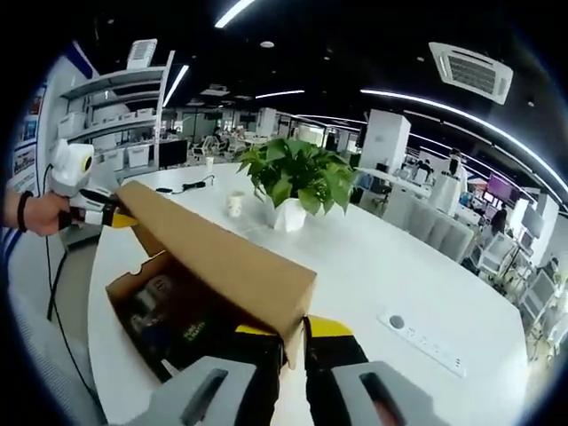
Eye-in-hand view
Not the pixel distance, the real one: how far is the surface at (171, 123) from the surface at (438, 266)? Reply in plain English. -> roughly 7.19 m
Let me know the depth of the surface at (438, 266). Reply in plain English. -> Roughly 0.58 m from the viewpoint.
distance from camera to the surface at (396, 111)? Reply in plain English. -> Maybe 4.13 m.
From this vantage point, how far off is the surface at (256, 115)? Reply in plain English. -> It's 5.93 m away.
what is distance between the surface at (256, 115) and the surface at (396, 111)
Reply in plain English. -> Approximately 4.82 m.
Compute the depth of the surface at (398, 304) in camera coordinates. Reply in plain English. -> 0.39 m from the camera.
